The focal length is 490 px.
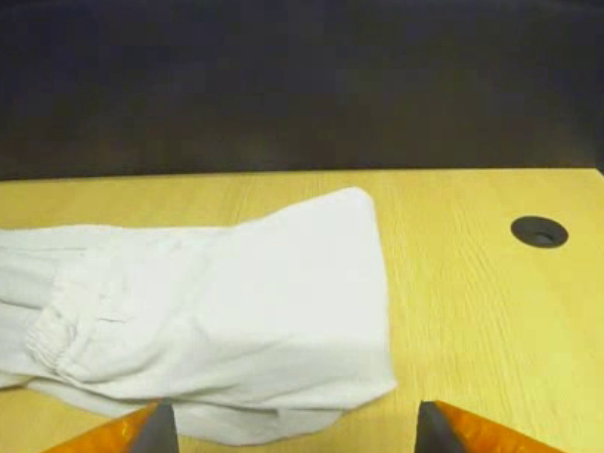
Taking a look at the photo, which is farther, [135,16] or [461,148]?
[461,148]

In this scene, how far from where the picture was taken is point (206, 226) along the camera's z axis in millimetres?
446

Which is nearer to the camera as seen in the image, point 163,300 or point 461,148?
point 163,300

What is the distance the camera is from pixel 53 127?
47.8 cm

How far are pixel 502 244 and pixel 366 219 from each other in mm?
136

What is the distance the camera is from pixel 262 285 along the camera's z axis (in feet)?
0.97

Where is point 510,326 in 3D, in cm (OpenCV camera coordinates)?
(14.7, 8.1, 30.5)

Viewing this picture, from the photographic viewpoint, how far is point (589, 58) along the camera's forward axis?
39.0cm

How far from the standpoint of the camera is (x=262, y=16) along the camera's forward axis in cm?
38.6

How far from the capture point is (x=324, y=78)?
1.422 ft

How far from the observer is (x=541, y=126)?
1.493 ft

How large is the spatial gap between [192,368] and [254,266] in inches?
3.64

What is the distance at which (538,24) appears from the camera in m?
0.37

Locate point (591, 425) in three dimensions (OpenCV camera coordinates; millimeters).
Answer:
(172, 135, 218)

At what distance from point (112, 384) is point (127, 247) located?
149mm

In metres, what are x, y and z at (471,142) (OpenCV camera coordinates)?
(0.184, -0.102, 0.479)

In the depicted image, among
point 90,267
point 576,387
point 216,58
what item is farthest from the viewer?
point 216,58

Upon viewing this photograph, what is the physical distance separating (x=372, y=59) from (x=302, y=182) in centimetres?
16.8

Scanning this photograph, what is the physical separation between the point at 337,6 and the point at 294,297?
11.33 inches

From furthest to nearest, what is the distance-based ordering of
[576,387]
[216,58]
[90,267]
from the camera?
[216,58] > [90,267] > [576,387]

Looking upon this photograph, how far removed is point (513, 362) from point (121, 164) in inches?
18.23

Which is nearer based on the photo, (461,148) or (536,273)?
(536,273)

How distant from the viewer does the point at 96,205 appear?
48.9 centimetres
